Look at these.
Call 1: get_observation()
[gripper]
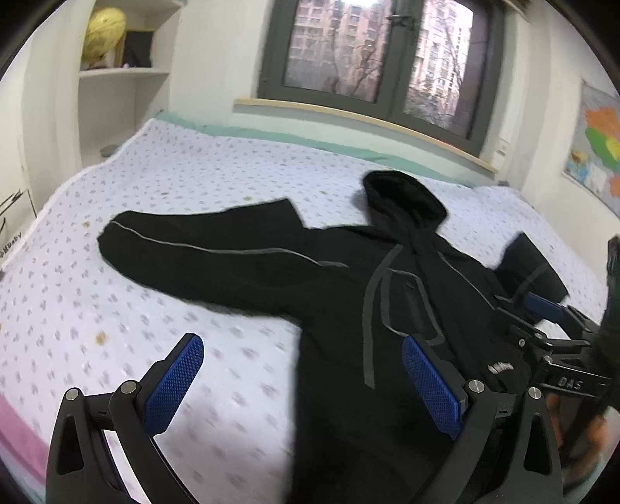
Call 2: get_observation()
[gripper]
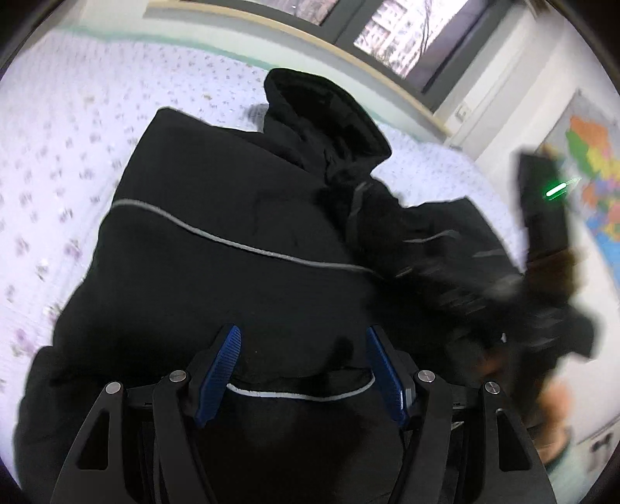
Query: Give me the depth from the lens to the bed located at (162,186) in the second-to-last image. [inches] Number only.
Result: 19.2
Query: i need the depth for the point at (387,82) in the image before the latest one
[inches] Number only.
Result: 35.4
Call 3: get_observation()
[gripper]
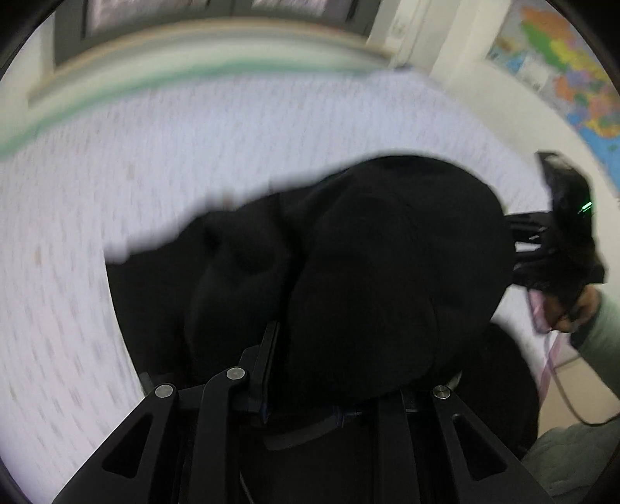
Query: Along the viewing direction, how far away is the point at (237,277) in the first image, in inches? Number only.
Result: 12.6
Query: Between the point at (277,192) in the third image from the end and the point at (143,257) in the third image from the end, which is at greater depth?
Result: point at (277,192) in the third image from the end
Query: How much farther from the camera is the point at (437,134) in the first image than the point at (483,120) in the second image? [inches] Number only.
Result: 9.5
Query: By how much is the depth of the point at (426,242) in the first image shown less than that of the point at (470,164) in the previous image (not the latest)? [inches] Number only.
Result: 10.4
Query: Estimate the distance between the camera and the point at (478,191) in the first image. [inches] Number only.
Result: 35.5
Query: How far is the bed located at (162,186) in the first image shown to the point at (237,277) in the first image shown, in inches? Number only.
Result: 14.6
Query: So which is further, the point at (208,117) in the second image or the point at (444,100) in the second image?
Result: point at (444,100) in the second image
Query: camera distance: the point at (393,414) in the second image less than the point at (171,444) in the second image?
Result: no
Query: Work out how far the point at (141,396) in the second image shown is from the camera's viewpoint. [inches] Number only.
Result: 2.4
